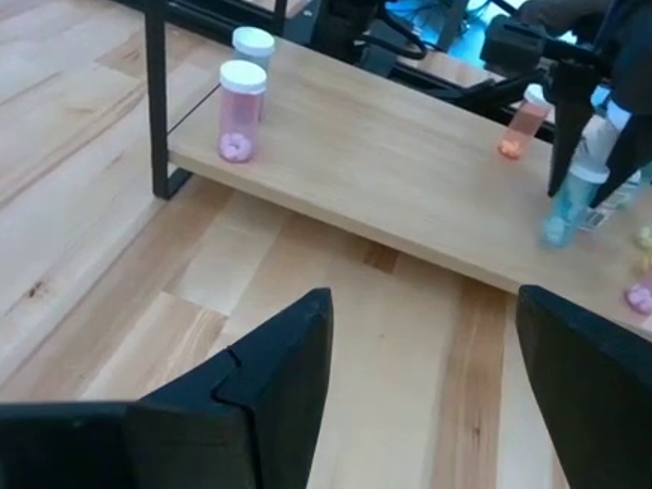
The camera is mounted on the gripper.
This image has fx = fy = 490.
Query: Which sits closer to the frame's right border: the blue vial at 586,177 or the white cap at 241,72?
Result: the blue vial
Query: Which way would a fan aimed from the white cap at 241,72 at the blue vial push the air, left or right as seen by the camera?
Result: right
Query: Which of the blue vial or the white cap at 241,72 has the larger y coordinate if y increases upward in the image?
Result: the white cap
